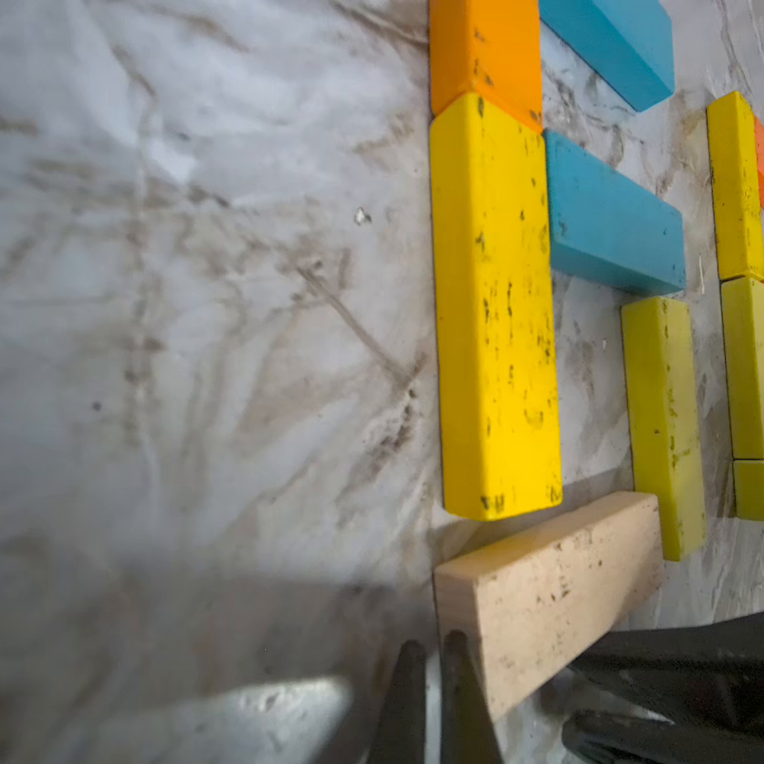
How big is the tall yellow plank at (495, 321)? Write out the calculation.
True span: about 8.9 cm
Endpoints: (486, 101), (504, 517)
Span in pixels = sqrt((504 - 486)^2 + (517 - 101)^2) = 416 px
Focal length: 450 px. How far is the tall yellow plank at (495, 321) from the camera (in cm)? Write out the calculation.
Distance = focal length * true span / span in pixels = 450 * 8.9 / 416 = 9.6 cm
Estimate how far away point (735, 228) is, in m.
0.24
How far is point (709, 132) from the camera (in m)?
0.24
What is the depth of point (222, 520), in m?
0.07
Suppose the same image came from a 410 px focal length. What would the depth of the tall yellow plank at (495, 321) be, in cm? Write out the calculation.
Distance = focal length * true span / span in pixels = 410 * 8.9 / 416 = 8.8 cm
